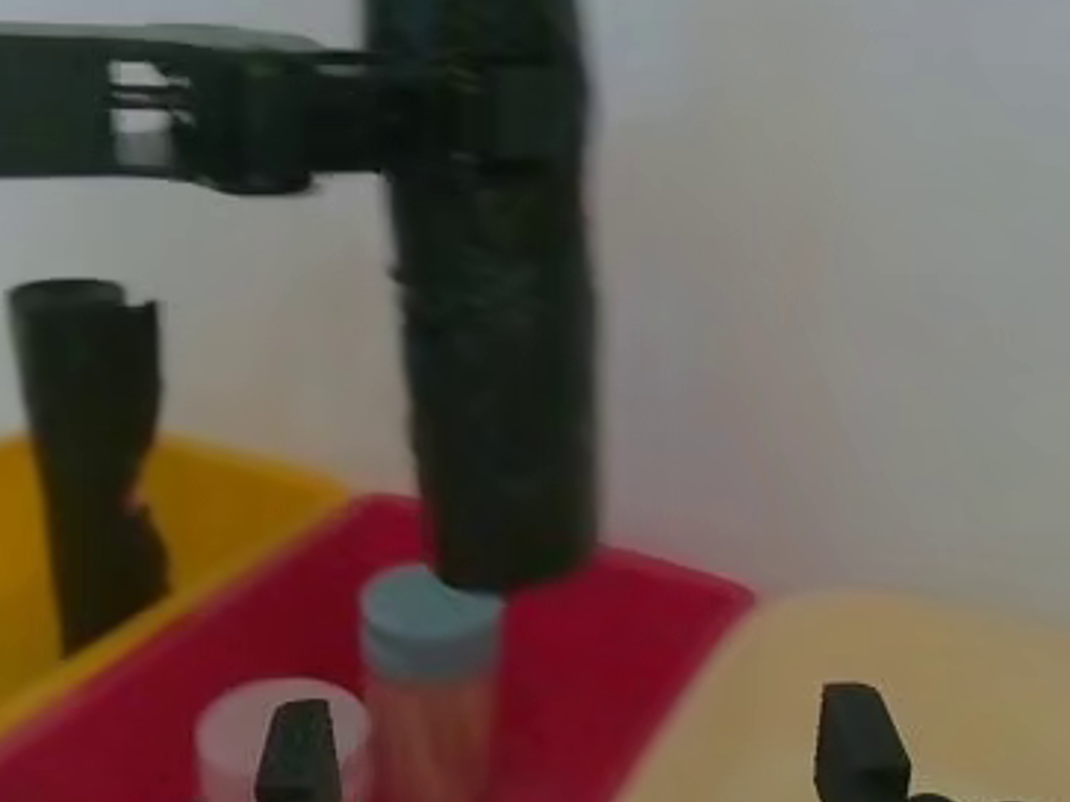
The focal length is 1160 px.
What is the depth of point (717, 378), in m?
0.495
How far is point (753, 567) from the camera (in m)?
0.518
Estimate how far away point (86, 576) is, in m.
0.472
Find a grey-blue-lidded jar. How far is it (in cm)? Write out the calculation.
Location: (425, 635)
Opposite edges: (366, 689), (496, 689)
Size in pixels = 496 - 366 = 130 px
Actual size ≈ 4.7 cm
Depth = focal length * actual size / size in pixels = 1160 * 4.7 / 130 = 41.9 cm
